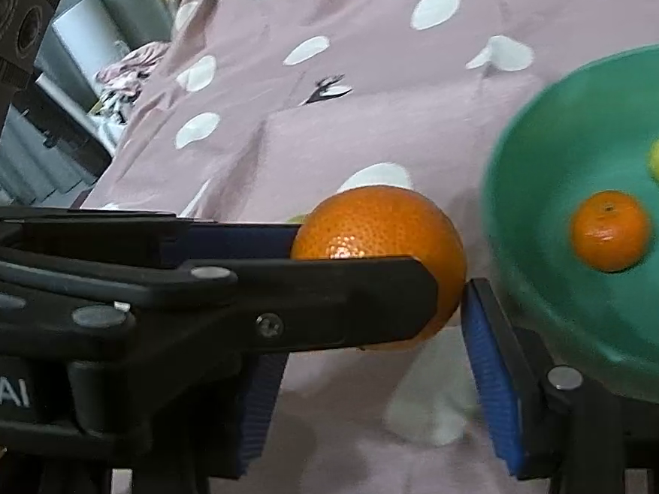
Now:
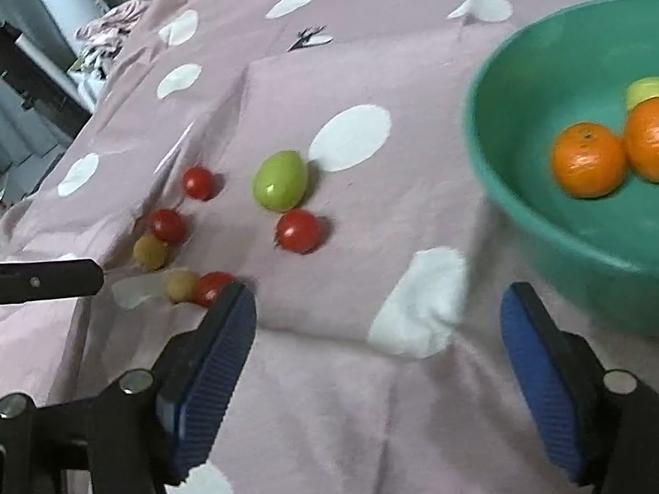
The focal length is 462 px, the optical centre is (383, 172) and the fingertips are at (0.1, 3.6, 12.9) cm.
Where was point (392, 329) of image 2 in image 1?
[408, 414]
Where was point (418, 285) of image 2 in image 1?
[434, 369]
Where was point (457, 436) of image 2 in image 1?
out of view
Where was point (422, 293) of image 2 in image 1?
[437, 378]
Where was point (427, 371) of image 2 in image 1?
[442, 458]
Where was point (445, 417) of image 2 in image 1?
out of view
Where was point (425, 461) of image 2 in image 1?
out of view
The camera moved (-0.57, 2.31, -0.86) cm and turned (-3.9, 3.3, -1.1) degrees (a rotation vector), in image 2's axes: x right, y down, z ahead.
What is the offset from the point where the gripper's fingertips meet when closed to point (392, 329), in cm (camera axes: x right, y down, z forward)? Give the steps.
Same point in image 1: (408, 414)
Lens distortion: too large to triangulate
Depth: about 21.4 cm
Right of the camera: about 0.5 cm
Down from the camera: about 7.6 cm
Offset = (right, down, depth) - fingertips = (0.5, 7.6, 21.4) - (0.1, 3.6, 12.9) = (0.4, 4.0, 8.5) cm
Between the fingers? no
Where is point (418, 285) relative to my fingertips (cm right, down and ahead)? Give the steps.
Same point in image 1: (434, 369)
Lens distortion: too large to triangulate
Depth: about 21.3 cm
Right of the camera: about 1.7 cm
Down from the camera: about 5.4 cm
Offset = (right, down, depth) - fingertips = (1.7, 5.4, 21.3) - (0.1, 3.6, 12.9) = (1.6, 1.8, 8.4) cm
Between the fingers? no
